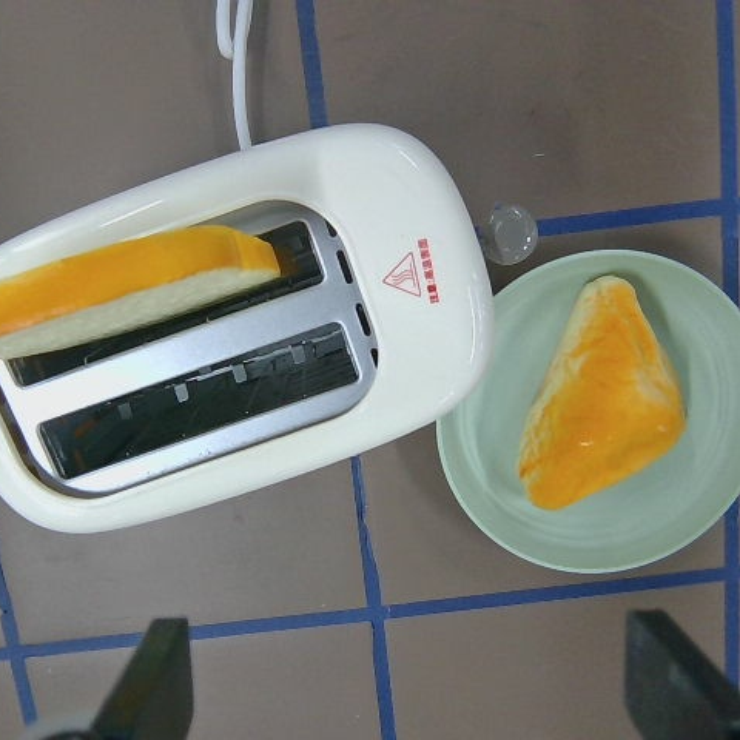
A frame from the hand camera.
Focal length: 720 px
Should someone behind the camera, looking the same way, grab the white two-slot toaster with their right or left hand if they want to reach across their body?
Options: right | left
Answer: right
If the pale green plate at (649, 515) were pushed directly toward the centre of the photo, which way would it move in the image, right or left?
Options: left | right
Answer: left
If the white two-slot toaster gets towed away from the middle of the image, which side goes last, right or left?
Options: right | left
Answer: right
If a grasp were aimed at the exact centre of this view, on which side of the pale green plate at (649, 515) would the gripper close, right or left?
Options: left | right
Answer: left
